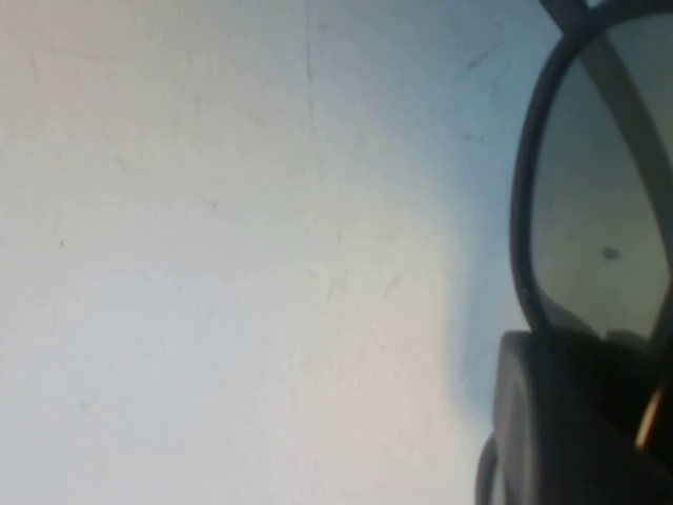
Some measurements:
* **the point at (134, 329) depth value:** 17.4 centimeters.
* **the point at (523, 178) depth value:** 15.4 centimeters.
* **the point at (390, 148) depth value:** 15.5 centimeters.
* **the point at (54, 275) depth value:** 16.8 centimeters.
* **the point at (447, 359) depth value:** 17.5 centimeters.
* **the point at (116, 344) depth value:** 17.5 centimeters.
